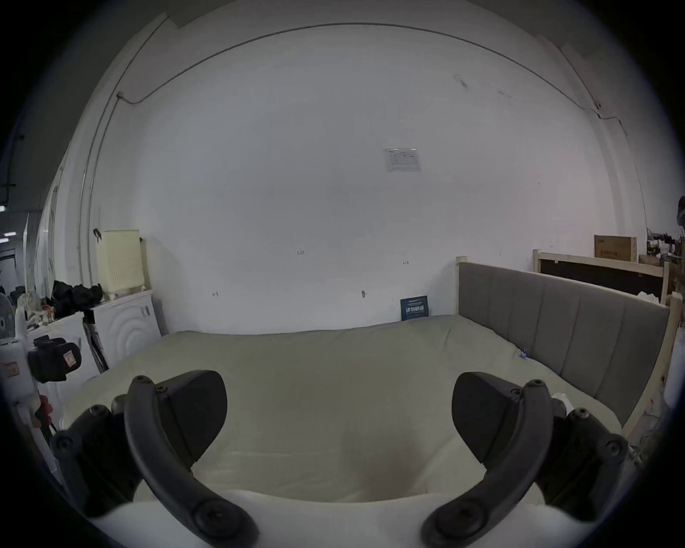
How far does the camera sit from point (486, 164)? roughly 108.2 cm
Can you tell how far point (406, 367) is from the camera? roughly 67.6 cm
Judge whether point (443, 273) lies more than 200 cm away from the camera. no
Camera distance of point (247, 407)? roughly 50.7 cm
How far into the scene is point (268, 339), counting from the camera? roughly 107.6 cm
